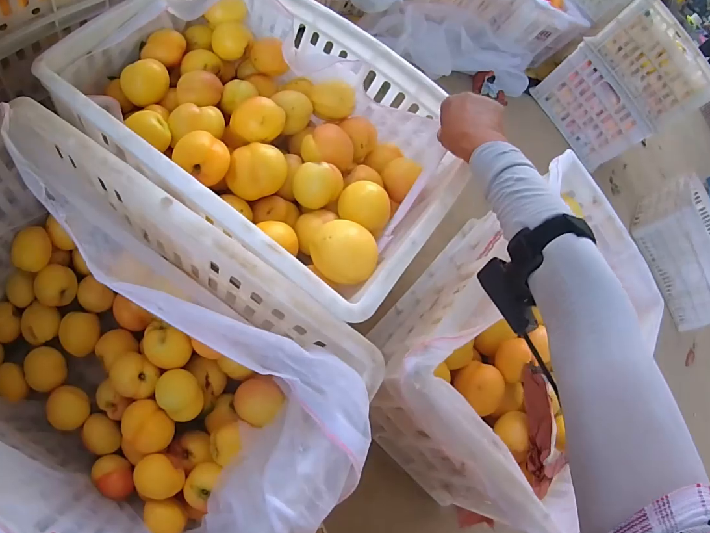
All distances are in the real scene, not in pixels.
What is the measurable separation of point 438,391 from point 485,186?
0.645 feet

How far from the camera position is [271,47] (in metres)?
0.533

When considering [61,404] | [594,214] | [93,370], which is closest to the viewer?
[61,404]

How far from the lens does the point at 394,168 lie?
536 millimetres

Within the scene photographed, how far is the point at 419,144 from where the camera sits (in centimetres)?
58.2

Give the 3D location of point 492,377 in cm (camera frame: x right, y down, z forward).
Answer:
(17.5, 13.4, 46.7)

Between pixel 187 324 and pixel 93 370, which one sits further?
pixel 93 370

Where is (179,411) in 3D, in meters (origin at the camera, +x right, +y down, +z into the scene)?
(-0.221, 0.180, 0.445)

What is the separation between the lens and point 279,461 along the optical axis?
309 mm

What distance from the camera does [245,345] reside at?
1.077 ft

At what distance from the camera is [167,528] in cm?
38.1

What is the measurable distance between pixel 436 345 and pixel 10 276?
0.584 metres

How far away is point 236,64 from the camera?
582 mm

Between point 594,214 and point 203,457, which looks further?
point 594,214

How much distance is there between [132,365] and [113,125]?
29.6 cm

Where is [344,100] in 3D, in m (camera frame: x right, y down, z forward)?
(-0.011, -0.244, 0.549)

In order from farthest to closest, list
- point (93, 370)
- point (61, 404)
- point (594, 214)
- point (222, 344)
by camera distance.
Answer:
point (594, 214) → point (93, 370) → point (61, 404) → point (222, 344)

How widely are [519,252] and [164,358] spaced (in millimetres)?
420

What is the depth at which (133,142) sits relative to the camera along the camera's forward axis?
329 mm

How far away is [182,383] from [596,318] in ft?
1.485

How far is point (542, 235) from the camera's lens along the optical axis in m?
0.283

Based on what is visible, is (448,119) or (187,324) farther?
(448,119)

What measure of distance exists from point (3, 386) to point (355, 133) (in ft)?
2.095
